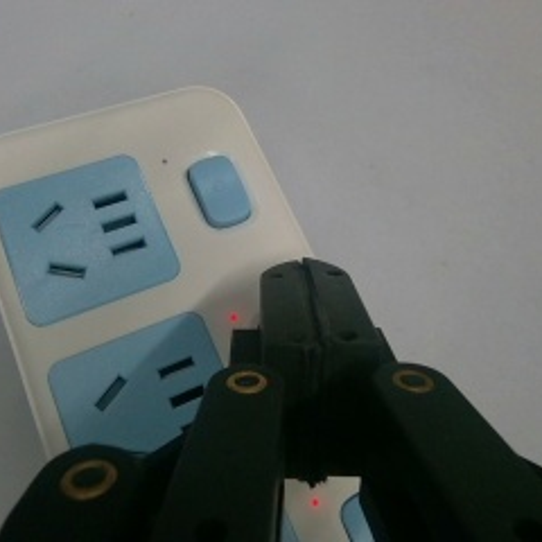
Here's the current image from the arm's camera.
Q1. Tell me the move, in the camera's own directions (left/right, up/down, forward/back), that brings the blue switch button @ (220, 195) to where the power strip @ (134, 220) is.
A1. left: 2.0 centimeters / down: 0.7 centimeters / back: 0.5 centimeters

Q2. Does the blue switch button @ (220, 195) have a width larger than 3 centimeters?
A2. no

